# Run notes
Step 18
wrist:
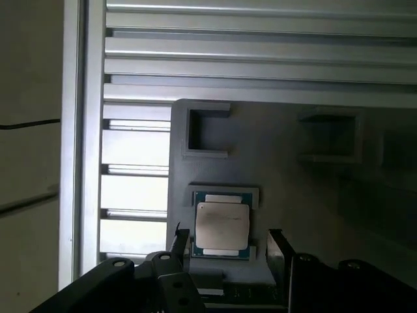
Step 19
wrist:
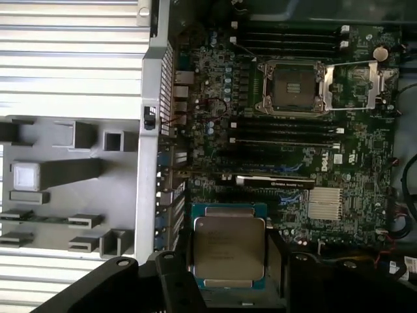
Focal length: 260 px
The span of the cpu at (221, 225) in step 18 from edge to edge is 4.3cm.
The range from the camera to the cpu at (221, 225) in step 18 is 20.4cm.
